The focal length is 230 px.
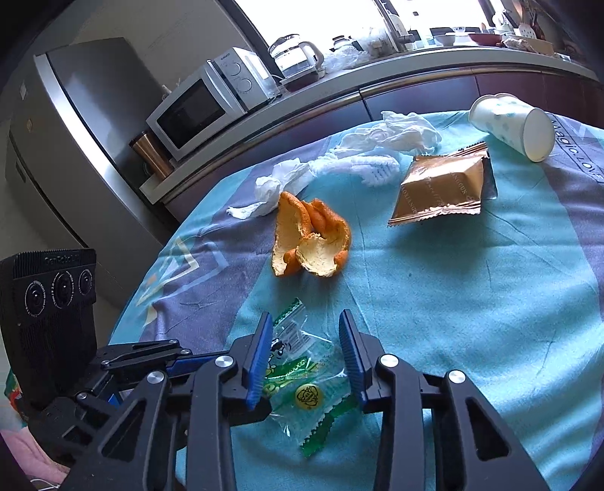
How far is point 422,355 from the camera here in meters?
0.096

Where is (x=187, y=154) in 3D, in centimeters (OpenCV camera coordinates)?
(-45.8, -42.2, 75.9)

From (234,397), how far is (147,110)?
119.1 cm

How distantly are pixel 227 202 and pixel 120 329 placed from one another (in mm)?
286

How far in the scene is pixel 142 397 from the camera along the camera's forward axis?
0.176ft

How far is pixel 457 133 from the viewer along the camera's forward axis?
19.5cm

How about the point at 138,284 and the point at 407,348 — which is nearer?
the point at 407,348

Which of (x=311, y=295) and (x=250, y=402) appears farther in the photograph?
(x=311, y=295)

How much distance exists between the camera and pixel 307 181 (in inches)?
9.72

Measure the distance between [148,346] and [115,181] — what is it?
0.751 metres

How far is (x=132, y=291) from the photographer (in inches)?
38.84

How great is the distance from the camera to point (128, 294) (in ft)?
3.326

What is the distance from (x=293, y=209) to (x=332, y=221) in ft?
0.117

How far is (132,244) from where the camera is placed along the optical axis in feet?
2.383

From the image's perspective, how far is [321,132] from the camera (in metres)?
0.523

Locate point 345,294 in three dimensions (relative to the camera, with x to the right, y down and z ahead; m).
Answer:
(0.026, 0.020, 0.144)

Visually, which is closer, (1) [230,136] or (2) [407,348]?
(2) [407,348]

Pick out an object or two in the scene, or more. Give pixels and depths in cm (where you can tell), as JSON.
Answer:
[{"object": "orange peel", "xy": [310, 238], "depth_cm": 15.5}, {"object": "microwave", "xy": [204, 106], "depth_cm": 61.2}, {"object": "clear-and-green candy wrapper", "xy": [302, 374]}, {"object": "tipped paper cup", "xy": [510, 125]}, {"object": "white fluffy cloth", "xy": [370, 166], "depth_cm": 18.0}, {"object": "gold snack packet", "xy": [442, 189], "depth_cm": 12.4}]
